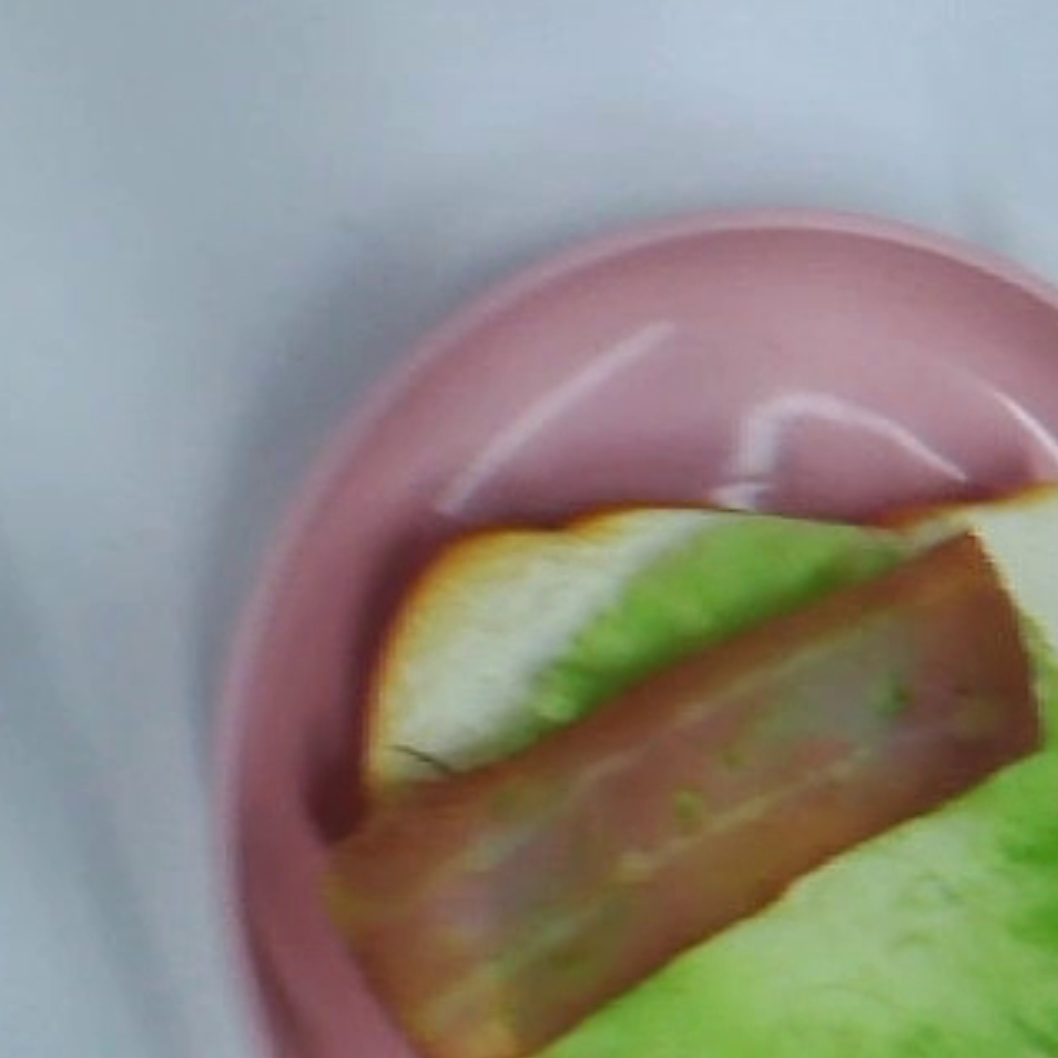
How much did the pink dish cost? Can't tell from the photo.
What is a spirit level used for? Checking whether a surface is level
Please work out how wide the brown bacon strip seen at 683,793 is. Measure in cm. 4.2cm.
Measure the brown bacon strip seen at 683,793 for me, longest side. Measure in cm. 12.3cm.
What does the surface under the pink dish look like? It is a plain, pale greyish-white surface.
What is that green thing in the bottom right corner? A leaf that looks like lettuce
